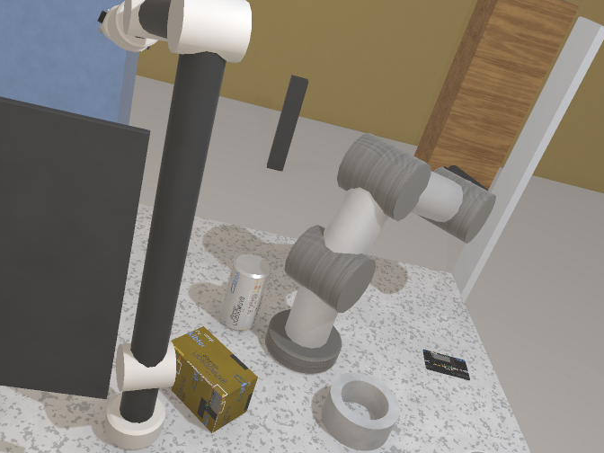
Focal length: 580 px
Of the can at (x=244, y=292) and the box at (x=211, y=379), the more remote from the camera is the can.
The distance from the box at (x=211, y=379) to the card at (x=446, y=364) is 49 cm.
Of the spot at pixel (x=464, y=368) and the spot at pixel (x=186, y=94), the shallower in depth is the spot at pixel (x=186, y=94).
In camera coordinates, the card at (x=446, y=364) has a depth of 109 cm.
The image puts the spot at pixel (x=435, y=436) at a depth of 93 cm.
